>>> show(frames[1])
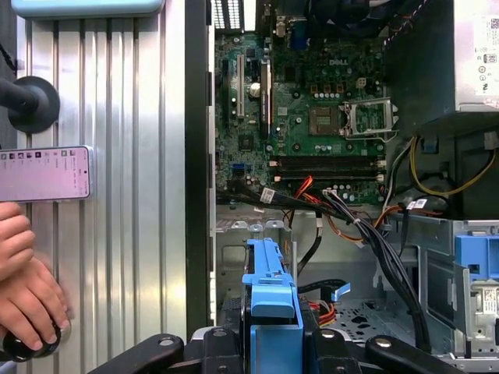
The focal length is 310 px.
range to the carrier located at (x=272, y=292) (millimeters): 122
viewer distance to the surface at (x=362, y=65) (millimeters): 438
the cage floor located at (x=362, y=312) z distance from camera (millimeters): 422
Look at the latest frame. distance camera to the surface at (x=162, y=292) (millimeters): 449
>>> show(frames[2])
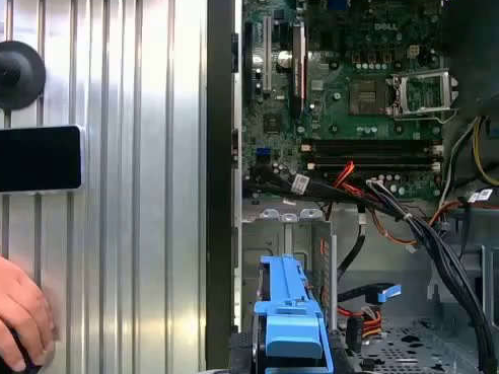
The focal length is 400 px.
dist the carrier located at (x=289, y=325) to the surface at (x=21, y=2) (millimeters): 549
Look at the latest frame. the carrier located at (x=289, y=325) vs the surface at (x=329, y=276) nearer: carrier located at (x=289, y=325)
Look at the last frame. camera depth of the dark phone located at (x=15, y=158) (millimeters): 485
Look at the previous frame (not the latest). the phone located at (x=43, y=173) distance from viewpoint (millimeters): 445
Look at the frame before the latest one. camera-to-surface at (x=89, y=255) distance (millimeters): 451
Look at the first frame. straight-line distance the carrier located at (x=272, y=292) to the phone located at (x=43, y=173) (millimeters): 451
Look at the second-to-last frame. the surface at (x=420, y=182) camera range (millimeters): 444
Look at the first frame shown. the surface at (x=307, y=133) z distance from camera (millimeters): 437
